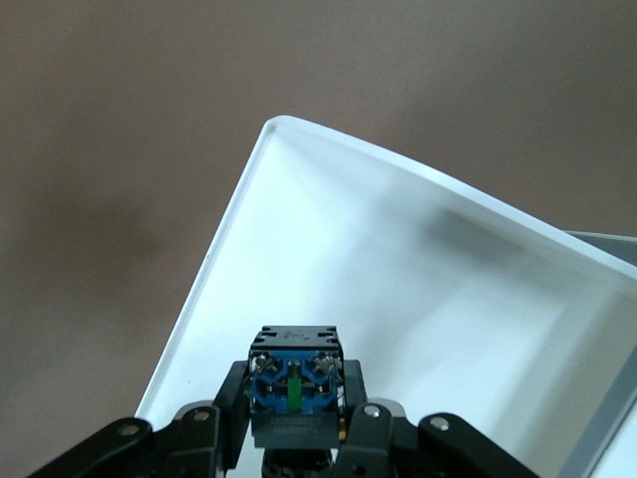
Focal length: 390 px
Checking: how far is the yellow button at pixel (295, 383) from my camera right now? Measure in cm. Around 14.1 centimeters
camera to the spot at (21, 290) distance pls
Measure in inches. Around 17.0 inches
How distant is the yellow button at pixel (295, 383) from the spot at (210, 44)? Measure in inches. Around 15.1 inches
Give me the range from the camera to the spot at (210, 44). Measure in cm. Around 40.2 centimeters
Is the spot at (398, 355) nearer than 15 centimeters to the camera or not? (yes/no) No
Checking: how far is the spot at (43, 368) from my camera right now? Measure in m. Around 0.442 meters
